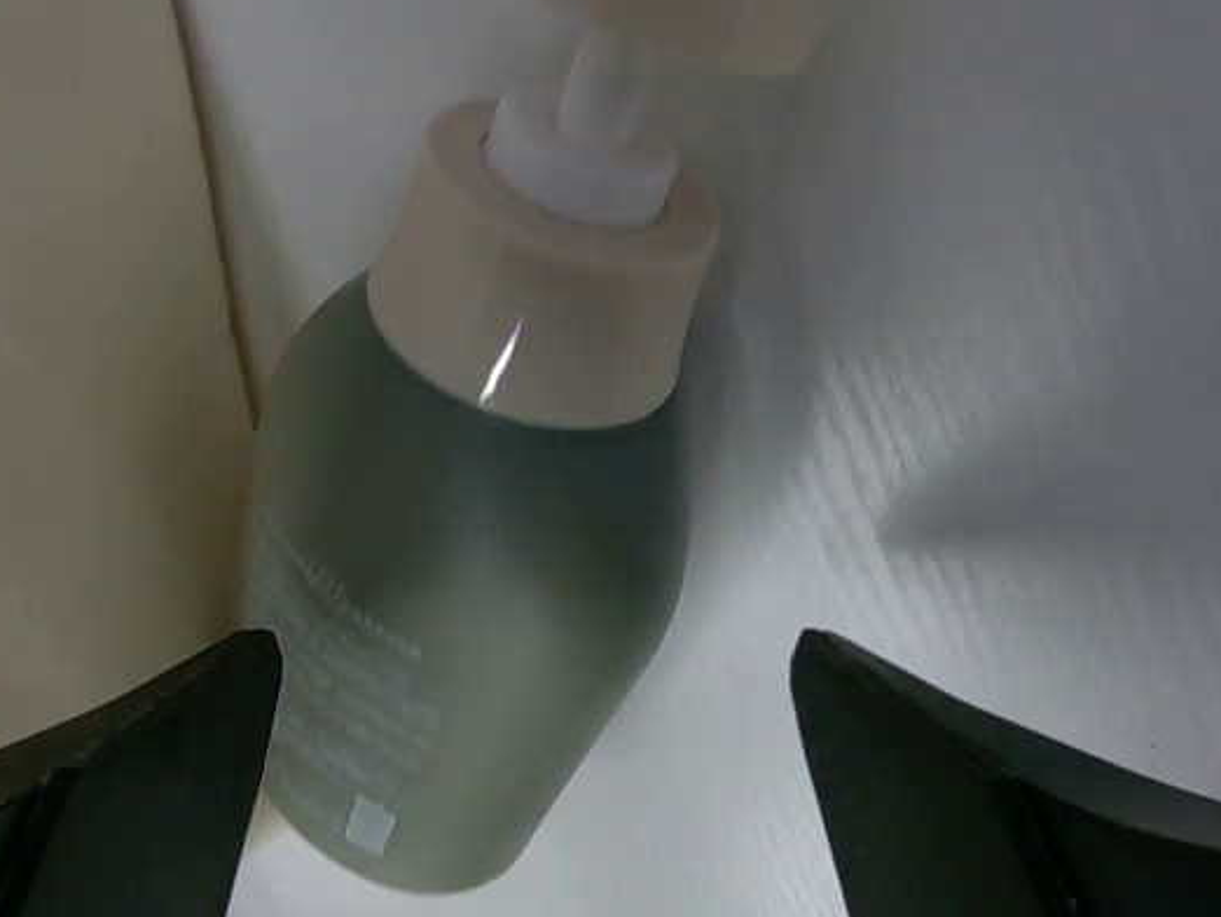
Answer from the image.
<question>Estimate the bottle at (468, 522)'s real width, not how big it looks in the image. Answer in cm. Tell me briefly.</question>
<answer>Probably around 7.2 centimeters.</answer>
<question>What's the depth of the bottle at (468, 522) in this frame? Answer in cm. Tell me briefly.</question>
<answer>I'd say 13.0 centimeters.</answer>
